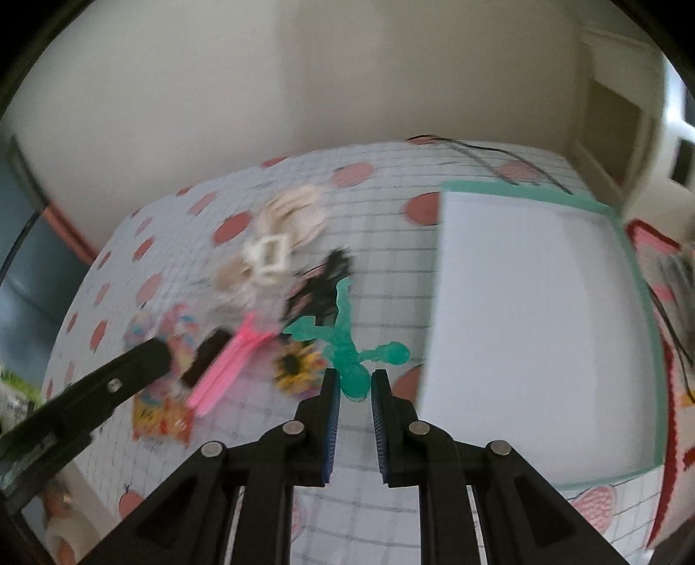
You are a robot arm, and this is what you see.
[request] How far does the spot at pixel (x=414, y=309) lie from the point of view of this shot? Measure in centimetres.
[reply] Roughly 22.7 centimetres.
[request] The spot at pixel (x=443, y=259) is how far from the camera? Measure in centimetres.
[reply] About 24.3 centimetres.
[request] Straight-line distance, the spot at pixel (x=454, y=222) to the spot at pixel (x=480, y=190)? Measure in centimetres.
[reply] Looks like 5.8 centimetres.
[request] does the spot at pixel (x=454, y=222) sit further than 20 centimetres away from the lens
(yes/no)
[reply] yes
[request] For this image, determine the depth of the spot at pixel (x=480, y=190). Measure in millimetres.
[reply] Around 262 millimetres.
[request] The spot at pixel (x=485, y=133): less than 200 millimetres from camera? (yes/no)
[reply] no
